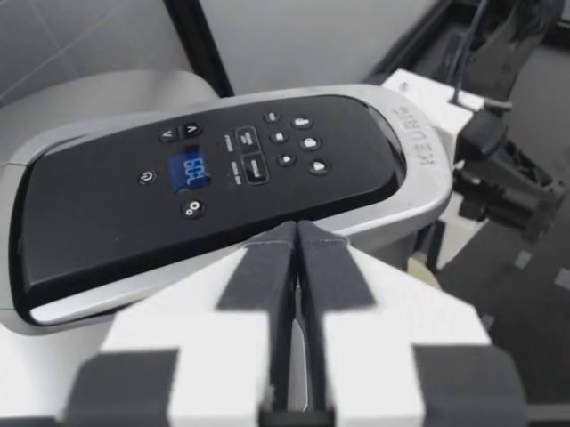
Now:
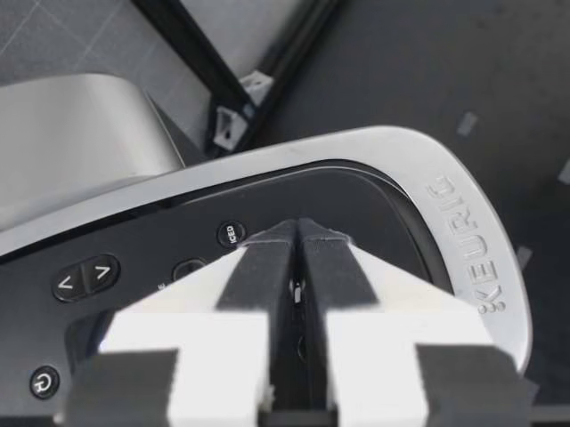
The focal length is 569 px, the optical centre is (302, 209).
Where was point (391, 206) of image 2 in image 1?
[369, 113]
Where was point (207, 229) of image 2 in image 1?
[259, 115]
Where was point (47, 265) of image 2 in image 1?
[158, 127]
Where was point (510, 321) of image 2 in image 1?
[438, 170]
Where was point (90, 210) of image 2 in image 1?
[187, 107]
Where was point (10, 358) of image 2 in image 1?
[125, 170]
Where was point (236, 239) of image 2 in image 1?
[276, 119]
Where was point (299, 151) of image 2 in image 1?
[317, 89]
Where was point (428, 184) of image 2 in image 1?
[392, 108]
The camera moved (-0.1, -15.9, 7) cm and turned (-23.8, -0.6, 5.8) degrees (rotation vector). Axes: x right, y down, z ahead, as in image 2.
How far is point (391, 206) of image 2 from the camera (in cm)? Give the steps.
Same point in image 1: (369, 113)
Lens distortion: small
With the camera's turn undone = (369, 113) rotated by (23.8, 0.6, -5.8) degrees = (362, -174)
Parallax in y = -174 - 206 = -380 px
Pixels from centre = -174 - 209 = -383 px
Depth = (focal length · move down - pixels from centre · move ahead) / parallax = (569 · (-15.9) - (-383) · 7) / (-380) = (-9047.1 - (-2681)) / (-380) = -6366.1 / (-380) = 16.8 cm
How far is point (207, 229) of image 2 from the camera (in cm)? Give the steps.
Same point in image 1: (259, 115)
Lens distortion: small
With the camera's turn undone = (259, 115) rotated by (23.8, 0.6, -5.8) degrees = (234, -156)
Parallax in y = -156 - 229 = -385 px
Pixels from centre = -156 - 209 = -365 px
Depth = (focal length · move down - pixels from centre · move ahead) / parallax = (569 · (-15.9) - (-365) · 7) / (-385) = (-9047.1 - (-2555)) / (-385) = -6492.1 / (-385) = 16.9 cm
